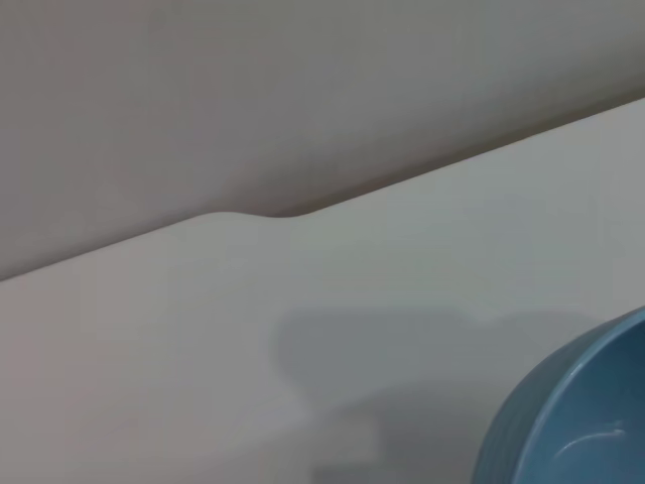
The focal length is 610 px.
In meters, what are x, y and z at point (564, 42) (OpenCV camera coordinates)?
(0.151, -0.123, 0.377)

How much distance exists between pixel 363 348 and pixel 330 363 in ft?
0.064

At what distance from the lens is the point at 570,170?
37.7cm

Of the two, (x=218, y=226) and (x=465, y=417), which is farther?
(x=218, y=226)

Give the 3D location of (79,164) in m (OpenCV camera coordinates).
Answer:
(-0.122, -0.041, 0.320)

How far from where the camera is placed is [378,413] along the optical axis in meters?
0.308

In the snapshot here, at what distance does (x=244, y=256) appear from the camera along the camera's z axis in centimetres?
36.9

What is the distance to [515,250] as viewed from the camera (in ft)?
1.150

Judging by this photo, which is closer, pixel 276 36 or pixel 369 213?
pixel 276 36

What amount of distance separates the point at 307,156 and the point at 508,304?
148 mm

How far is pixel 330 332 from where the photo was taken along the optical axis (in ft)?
1.102

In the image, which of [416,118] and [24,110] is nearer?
[24,110]

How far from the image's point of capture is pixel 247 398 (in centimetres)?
31.8

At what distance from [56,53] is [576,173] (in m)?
0.293

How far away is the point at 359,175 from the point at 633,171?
6.55 inches

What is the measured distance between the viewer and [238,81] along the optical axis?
0.314m

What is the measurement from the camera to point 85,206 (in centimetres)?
34.9

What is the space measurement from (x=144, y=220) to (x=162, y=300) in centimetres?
5.6

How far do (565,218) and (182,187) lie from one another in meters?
0.225

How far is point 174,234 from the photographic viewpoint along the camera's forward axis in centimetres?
38.1

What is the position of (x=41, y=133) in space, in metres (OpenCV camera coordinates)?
(-0.130, -0.053, 0.295)
